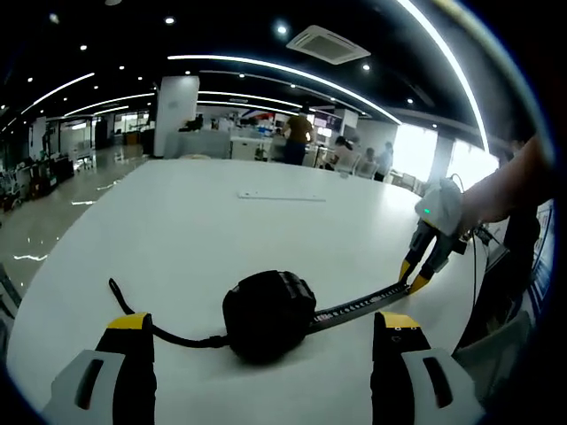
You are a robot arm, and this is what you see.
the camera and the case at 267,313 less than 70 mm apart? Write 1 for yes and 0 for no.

0

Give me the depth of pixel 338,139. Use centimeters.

308.0 cm.

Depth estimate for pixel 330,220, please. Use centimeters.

Pixel 330,220 sits about 48.5 cm away.

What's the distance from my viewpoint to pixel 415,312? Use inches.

Estimated at 8.7 in.

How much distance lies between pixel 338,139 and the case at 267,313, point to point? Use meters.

They're about 3.594 m apart.

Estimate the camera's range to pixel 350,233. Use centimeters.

Pixel 350,233 sits about 44.1 cm away.

